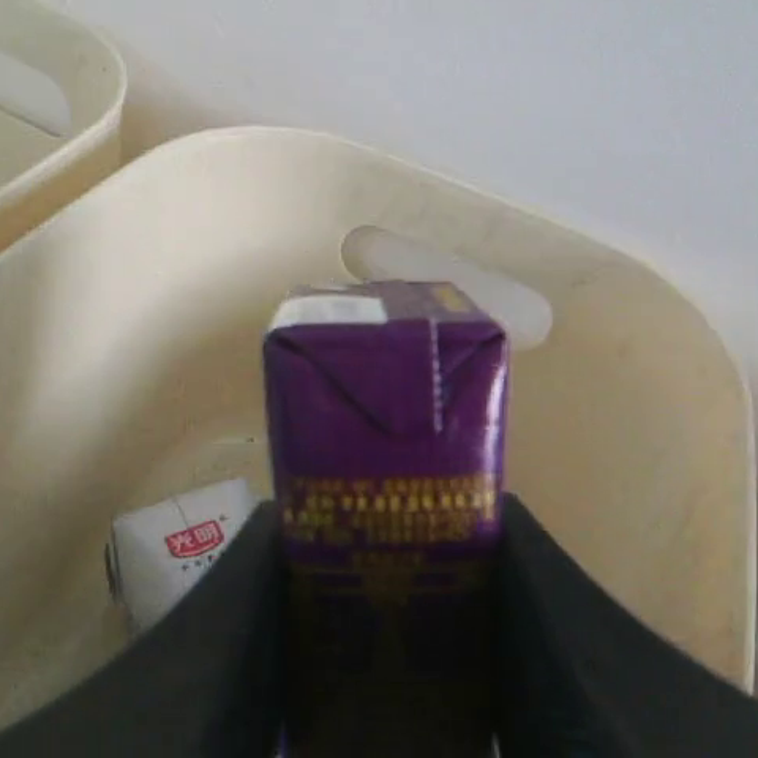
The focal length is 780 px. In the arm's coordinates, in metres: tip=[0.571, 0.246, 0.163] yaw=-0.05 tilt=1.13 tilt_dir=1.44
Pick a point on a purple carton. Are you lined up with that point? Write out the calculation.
Purple carton: pixel (386, 458)
Going straight down, the gripper lands at: (382, 552)
Gap right in the picture ≈ -0.007 m
Gap up in the picture ≈ -0.010 m (measured parallel to the ground, though from here the point appears above the landing spot)
Picture right, in the arm's axes = (cos(yaw), sin(yaw)) = (cos(-0.05), sin(-0.05)) = (0.999, -0.050)
Picture up, in the arm's axes = (-sin(yaw), cos(yaw)) = (0.050, 0.999)
Move = gap right · picture right + gap up · picture up = -0.007 · (0.999, -0.050) + (-0.010) · (0.050, 0.999) = (-0.007, -0.010) m
New position = tip + move = (0.571, 0.246) + (-0.007, -0.010) = (0.564, 0.236) m
Length of the move = √((-0.007)² + (-0.010)²) = 0.012 m
Lined up (within 0.02 m)? 0.012 < 0.02, so yes
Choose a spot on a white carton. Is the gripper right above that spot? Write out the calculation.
White carton: pixel (176, 550)
Going straight down, the gripper lands at: (382, 552)
Gap right in the picture ≈ -0.041 m
Gap up in the picture ≈ 0.061 m
Picture right, in the arm's axes = (cos(yaw), sin(yaw)) = (cos(-0.05), sin(-0.05)) = (0.999, -0.050)
Picture up, in the arm's axes = (-sin(yaw), cos(yaw)) = (0.050, 0.999)
Move = gap right · picture right + gap up · picture up = -0.041 · (0.999, -0.050) + 0.061 · (0.050, 0.999) = (-0.038, 0.063) m
New position = tip + move = (0.571, 0.246) + (-0.038, 0.063) = (0.533, 0.309) m
Length of the move = √((-0.038)² + 0.063²) = 0.074 m
Lined up (within 0.02 m)? 0.074 ≥ 0.02, so no
